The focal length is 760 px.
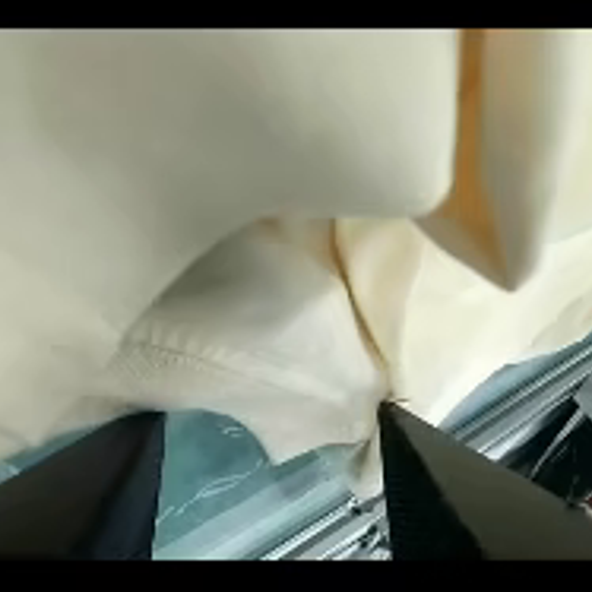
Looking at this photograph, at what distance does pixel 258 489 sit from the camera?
248mm

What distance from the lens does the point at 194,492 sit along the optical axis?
0.721ft

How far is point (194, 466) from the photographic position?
0.209 meters

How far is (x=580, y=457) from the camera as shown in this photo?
1.778ft
